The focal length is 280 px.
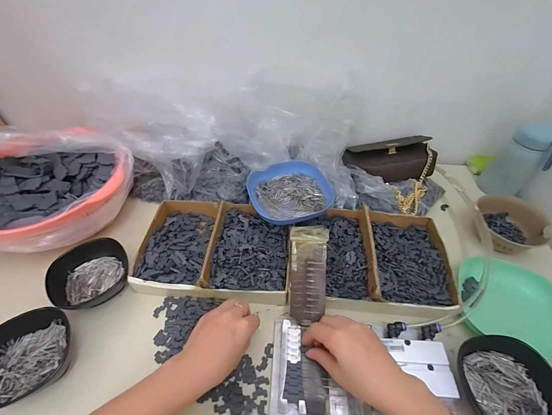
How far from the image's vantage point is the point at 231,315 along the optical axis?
1.088ft

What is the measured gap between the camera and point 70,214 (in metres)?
0.422

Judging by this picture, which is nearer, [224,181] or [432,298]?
[432,298]

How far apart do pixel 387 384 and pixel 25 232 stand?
49.6 centimetres

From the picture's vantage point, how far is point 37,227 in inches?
15.85

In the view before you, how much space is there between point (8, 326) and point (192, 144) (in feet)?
1.156

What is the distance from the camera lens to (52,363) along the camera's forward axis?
35.6 cm

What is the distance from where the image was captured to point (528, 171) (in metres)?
0.528

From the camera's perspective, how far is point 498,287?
0.443 m

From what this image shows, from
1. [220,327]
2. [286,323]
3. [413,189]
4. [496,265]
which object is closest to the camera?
[220,327]

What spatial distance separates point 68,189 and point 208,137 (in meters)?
0.250

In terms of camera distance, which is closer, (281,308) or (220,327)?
(220,327)

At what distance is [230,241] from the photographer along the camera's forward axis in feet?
1.498

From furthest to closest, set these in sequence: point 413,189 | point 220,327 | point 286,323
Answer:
1. point 413,189
2. point 286,323
3. point 220,327

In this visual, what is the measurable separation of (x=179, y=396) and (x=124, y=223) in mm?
338

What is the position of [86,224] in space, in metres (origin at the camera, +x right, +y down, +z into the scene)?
(-0.300, 0.027, 0.448)

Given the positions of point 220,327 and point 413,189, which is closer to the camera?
point 220,327

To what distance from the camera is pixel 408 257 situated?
0.458 meters

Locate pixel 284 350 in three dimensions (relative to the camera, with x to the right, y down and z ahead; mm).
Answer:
(12, 188, 372)

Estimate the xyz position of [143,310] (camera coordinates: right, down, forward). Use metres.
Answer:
(-0.201, 0.156, 0.430)

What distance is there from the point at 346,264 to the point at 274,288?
0.118 m

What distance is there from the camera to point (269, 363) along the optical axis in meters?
0.379

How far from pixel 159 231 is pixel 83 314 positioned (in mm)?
158
